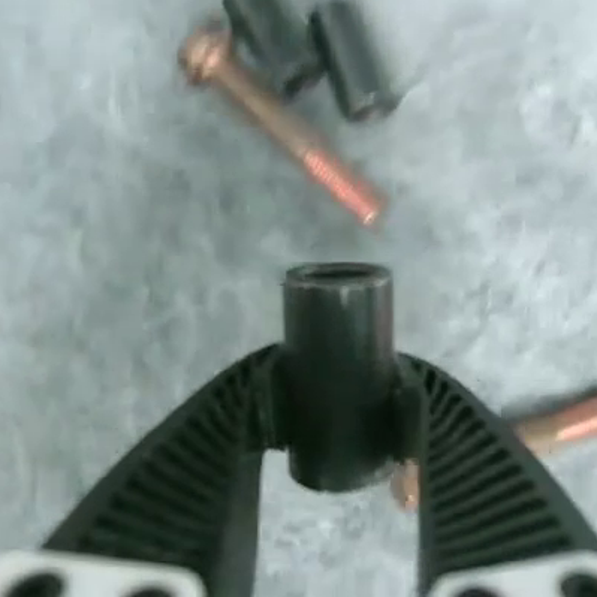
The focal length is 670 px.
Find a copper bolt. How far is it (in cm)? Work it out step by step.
Location: (205, 57)
Edge pixels: (190, 36), (365, 225)
Apparent size = √((365 − 190)² + (225 − 36)²) = 258 px
Real size ≈ 7.8 cm
Depth = focal length × real size / apparent size = 670 × 7.8 / 258 = 20.3 cm
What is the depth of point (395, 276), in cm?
19.8
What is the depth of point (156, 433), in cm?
9.7
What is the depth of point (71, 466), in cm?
16.8
